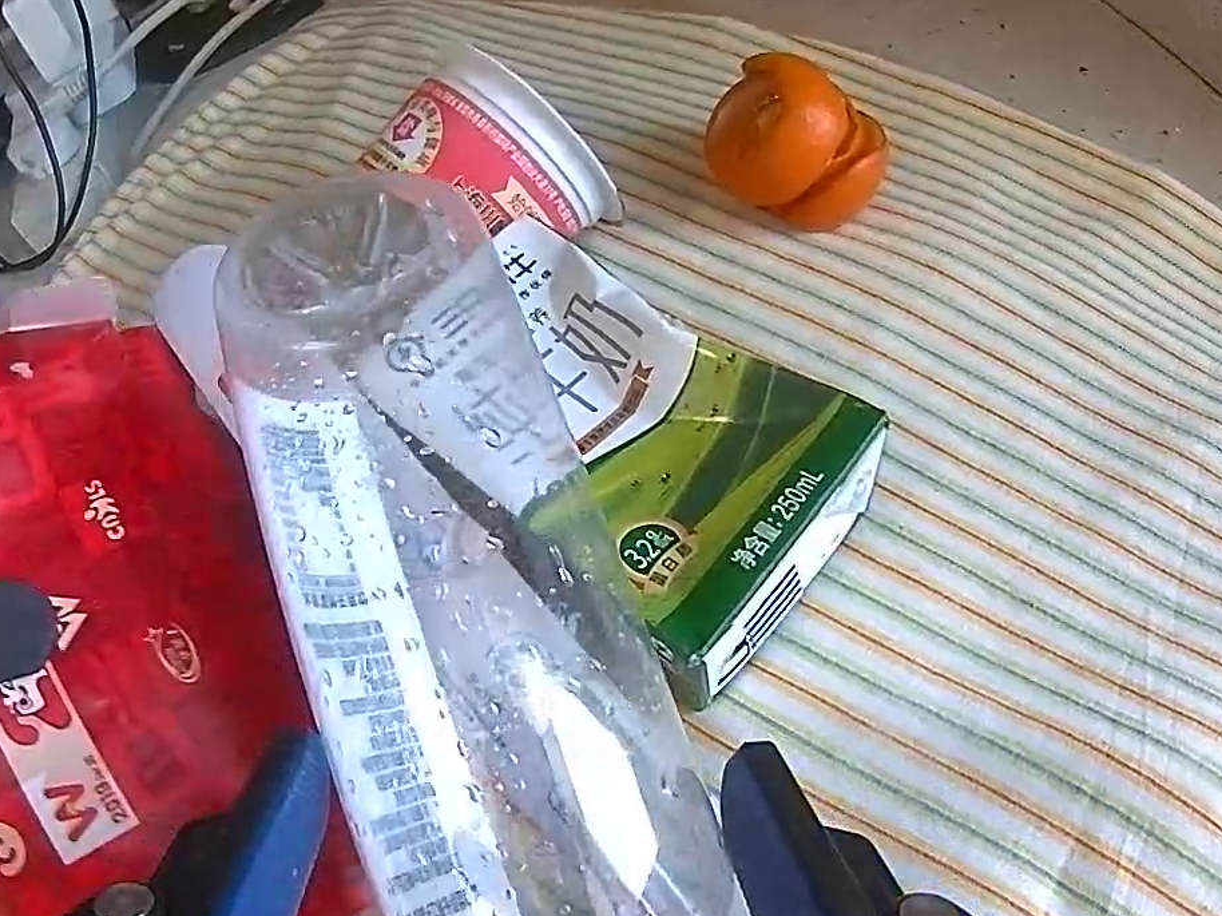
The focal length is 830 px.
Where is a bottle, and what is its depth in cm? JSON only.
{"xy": [522, 794], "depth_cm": 9.9}
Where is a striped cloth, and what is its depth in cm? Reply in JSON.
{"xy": [1190, 631], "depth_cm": 14.3}
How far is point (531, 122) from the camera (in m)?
0.185
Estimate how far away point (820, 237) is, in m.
0.221
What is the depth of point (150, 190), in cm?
31.5
